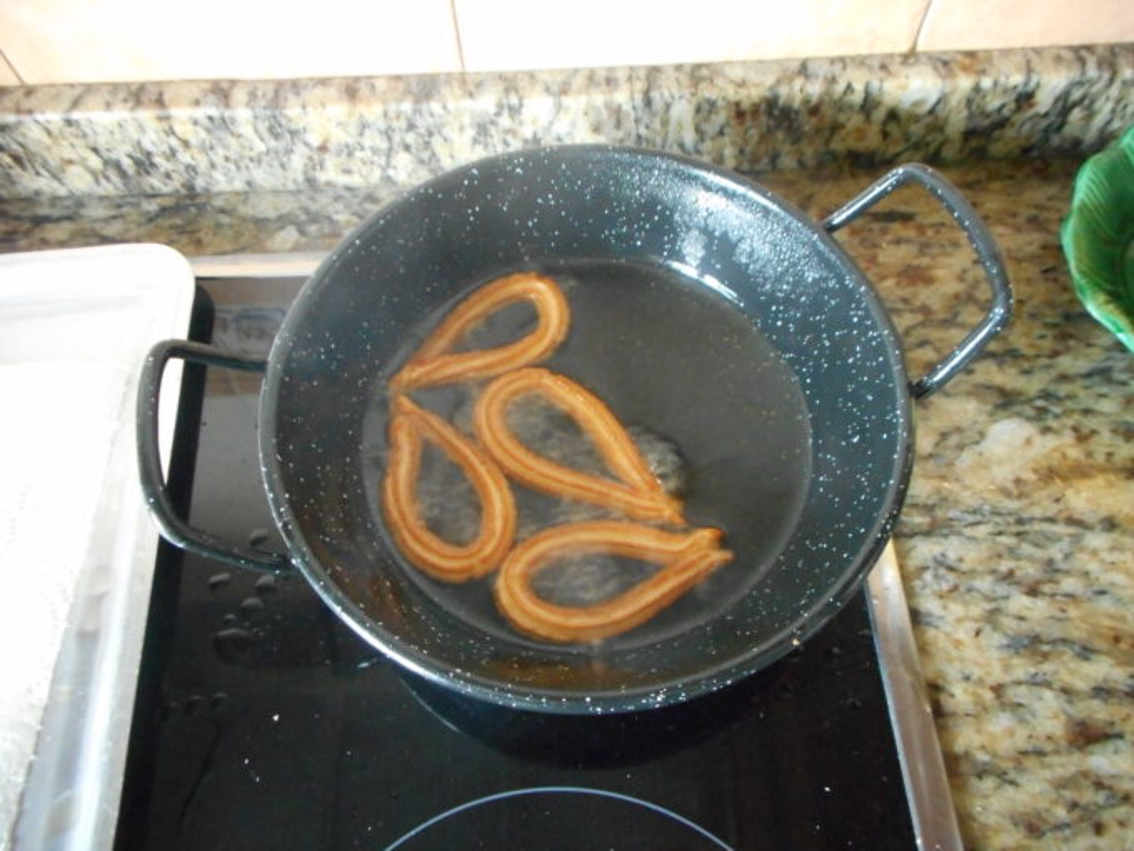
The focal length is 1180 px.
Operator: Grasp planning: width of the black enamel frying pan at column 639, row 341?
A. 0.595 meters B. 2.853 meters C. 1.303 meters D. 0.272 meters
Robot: D. 0.272 meters
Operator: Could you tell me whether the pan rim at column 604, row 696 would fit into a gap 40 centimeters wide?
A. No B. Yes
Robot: B. Yes
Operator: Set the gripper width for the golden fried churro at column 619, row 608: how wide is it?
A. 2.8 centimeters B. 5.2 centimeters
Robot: B. 5.2 centimeters
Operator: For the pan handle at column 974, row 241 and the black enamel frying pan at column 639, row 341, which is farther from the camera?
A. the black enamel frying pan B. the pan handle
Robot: A. the black enamel frying pan
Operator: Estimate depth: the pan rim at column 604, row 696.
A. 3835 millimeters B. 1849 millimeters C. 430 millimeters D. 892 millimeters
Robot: C. 430 millimeters
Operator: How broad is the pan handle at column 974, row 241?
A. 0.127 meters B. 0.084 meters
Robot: B. 0.084 meters
